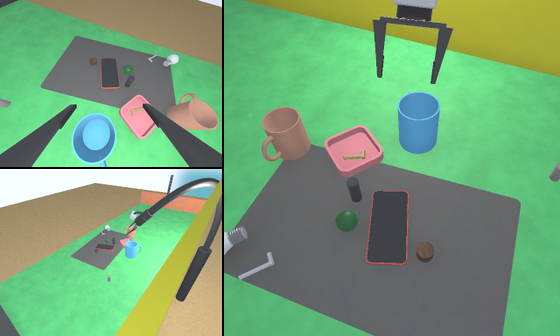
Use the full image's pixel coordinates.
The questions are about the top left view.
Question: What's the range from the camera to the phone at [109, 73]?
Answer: Approximately 35 centimetres.

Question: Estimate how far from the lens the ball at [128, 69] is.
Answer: Approximately 34 centimetres.

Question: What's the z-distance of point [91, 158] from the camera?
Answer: Approximately 17 centimetres.

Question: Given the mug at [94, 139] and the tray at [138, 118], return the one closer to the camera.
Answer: The mug.

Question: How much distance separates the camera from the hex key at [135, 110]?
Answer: Approximately 29 centimetres.

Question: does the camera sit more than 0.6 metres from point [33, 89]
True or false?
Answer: False.

